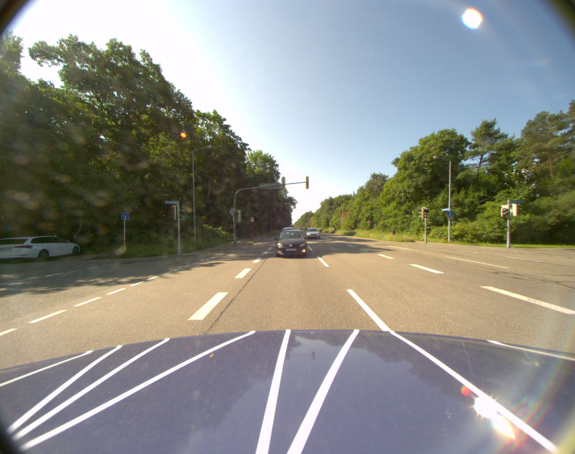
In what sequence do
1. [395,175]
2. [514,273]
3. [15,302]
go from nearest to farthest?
[15,302] → [514,273] → [395,175]

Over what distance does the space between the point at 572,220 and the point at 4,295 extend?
114ft

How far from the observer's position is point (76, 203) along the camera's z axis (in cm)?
1322

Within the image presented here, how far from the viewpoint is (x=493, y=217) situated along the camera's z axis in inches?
778

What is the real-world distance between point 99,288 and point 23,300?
1373 millimetres

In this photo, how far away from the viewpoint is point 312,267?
8.29 metres

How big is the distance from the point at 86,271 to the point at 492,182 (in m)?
37.2

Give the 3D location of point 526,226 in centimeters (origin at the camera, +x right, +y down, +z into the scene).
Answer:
(2201, -23, 1868)

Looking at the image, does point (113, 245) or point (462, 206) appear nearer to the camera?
point (113, 245)

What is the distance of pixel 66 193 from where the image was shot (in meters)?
13.7

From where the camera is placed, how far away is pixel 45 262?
11.4 m

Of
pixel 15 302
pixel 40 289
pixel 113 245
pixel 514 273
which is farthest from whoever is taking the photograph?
pixel 113 245

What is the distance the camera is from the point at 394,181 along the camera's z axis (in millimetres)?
39204

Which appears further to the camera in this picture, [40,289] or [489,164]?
[489,164]

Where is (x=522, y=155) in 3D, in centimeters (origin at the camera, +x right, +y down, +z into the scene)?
(3519, -1104, 3031)

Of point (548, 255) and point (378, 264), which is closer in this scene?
point (378, 264)

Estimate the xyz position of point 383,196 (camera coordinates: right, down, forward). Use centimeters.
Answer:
(1853, -648, 3936)

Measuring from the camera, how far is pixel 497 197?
921 inches

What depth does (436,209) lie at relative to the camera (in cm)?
2577

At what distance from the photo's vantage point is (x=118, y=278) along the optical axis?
7.09m

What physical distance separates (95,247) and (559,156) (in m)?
51.1

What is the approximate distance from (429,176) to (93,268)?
35.6 meters

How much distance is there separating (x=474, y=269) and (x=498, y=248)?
38.7 ft
